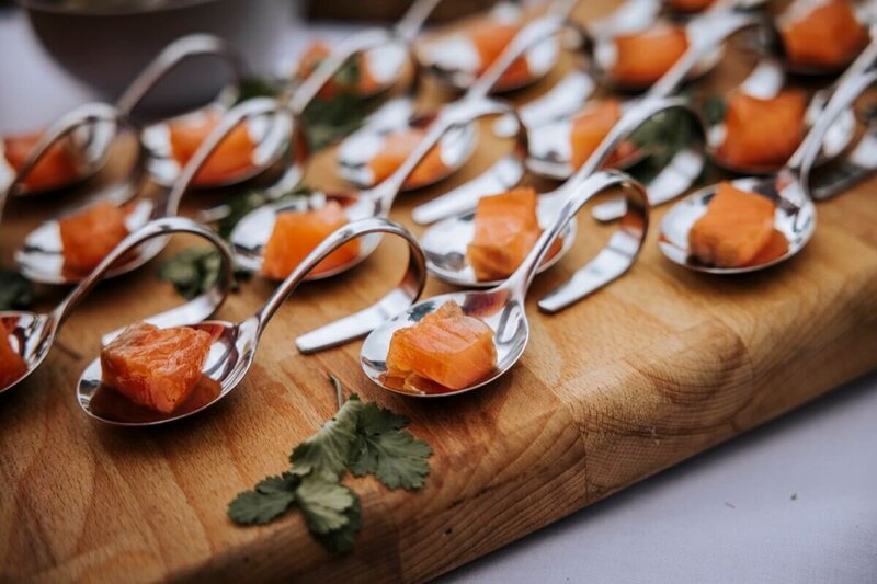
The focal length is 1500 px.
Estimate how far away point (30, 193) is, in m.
0.517
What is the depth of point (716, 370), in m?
0.404
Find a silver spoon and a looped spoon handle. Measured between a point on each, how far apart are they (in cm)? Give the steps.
Silver spoon: at (251, 331), depth ≈ 41.4 cm
Looped spoon handle: at (365, 315), depth ≈ 43.1 cm
Difference across the image ≈ 3.1 cm
Depth difference = 43.1 - 41.4 = 1.7 cm
Total distance = sqrt(difference across the image^2 + depth difference^2) = sqrt(3.1^2 + 1.7^2) = 3.5 cm
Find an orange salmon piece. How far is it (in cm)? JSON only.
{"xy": [155, 364], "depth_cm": 39.0}
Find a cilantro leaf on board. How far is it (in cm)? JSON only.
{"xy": [196, 271], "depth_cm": 45.6}
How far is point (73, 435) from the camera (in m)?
0.399
